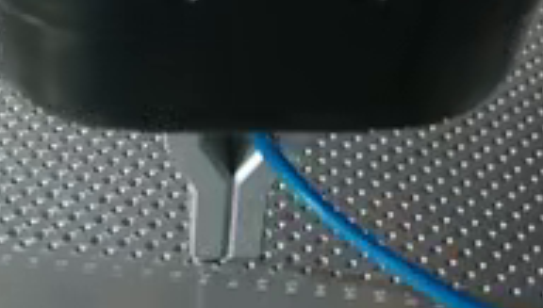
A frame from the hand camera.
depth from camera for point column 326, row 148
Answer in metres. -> 0.69 metres.
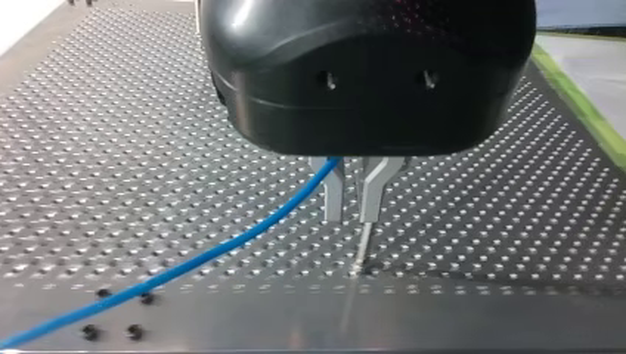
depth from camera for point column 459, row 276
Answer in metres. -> 0.38 metres.
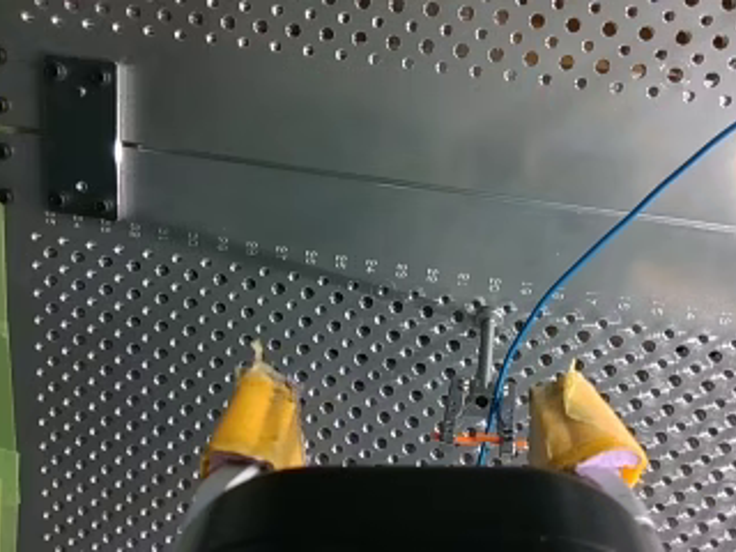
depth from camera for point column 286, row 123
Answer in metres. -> 0.43 metres.
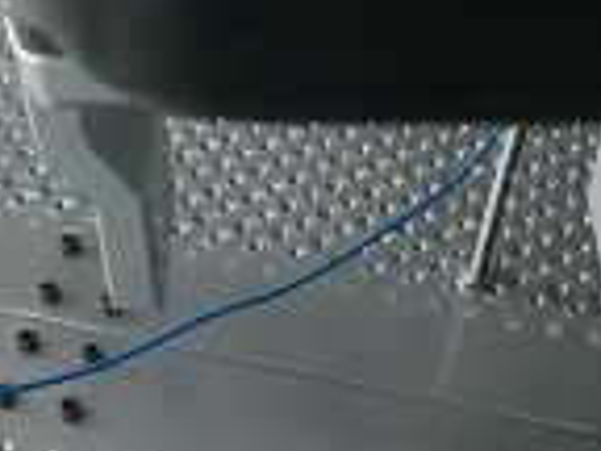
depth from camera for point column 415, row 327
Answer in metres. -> 0.60 metres.
